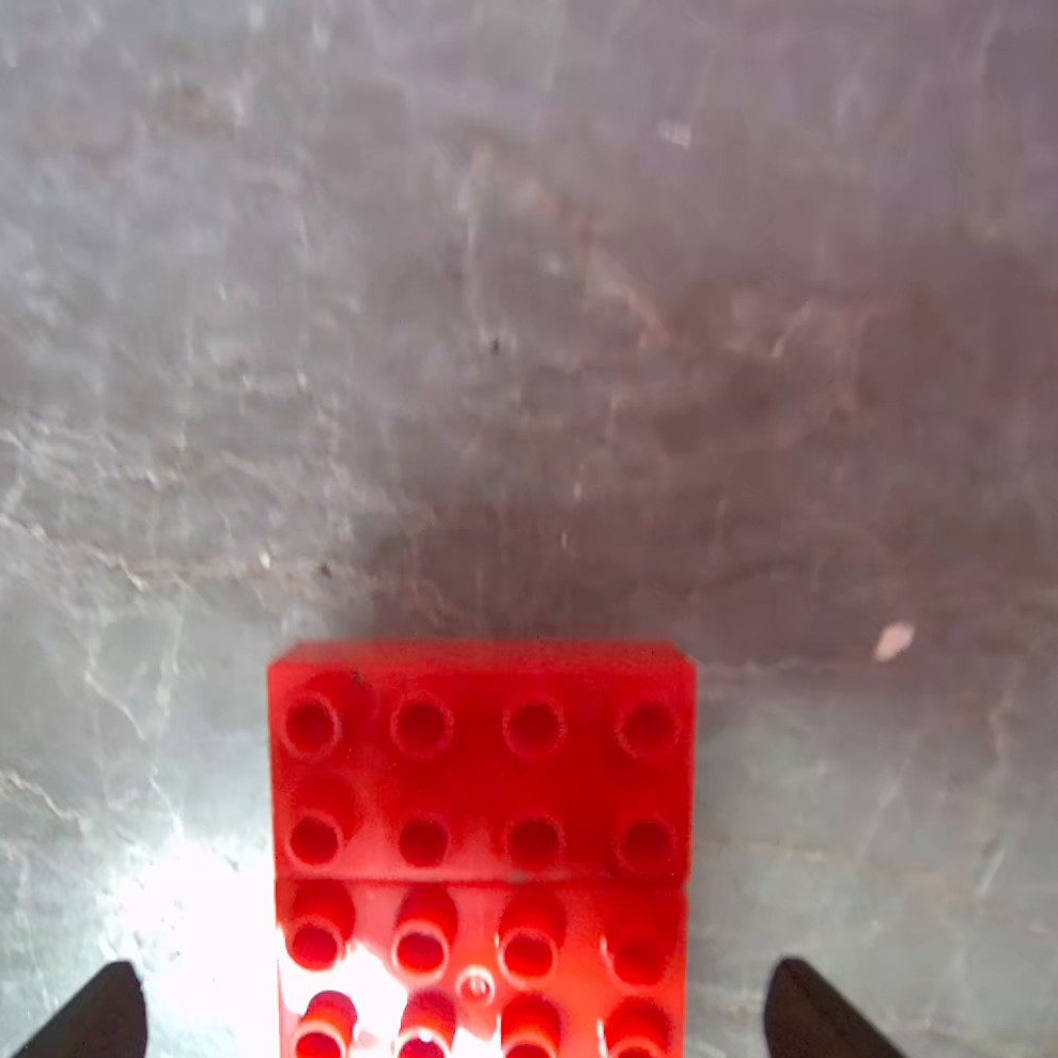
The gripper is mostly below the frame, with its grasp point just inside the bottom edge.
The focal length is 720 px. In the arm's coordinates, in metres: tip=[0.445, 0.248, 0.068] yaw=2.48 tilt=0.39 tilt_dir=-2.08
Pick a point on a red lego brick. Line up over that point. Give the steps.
Red lego brick: at (457, 762)
Going straight down, the gripper lands at: (466, 948)
Error right in the image: about -0.001 m
Error up in the image: about 0.027 m
Image right, in the arm's axes = (cos(yaw), sin(yaw)) = (cos(2.48), sin(2.48)) = (-0.789, 0.614)
Image up, in the arm's axes = (-sin(yaw), cos(yaw)) = (-0.614, -0.789)
Move = error right * image right + error up * image up = -0.001 * (-0.789, 0.614) + 0.027 * (-0.614, -0.789) = (-0.016, -0.022) m
New position = tip + move = (0.445, 0.248) + (-0.016, -0.022) = (0.429, 0.226) m
Length of the move = sqrt((-0.016)^2 + (-0.022)^2) = 0.027 m
Lined up before the move (within 0.02 m)? 0.027 >= 0.02, so no
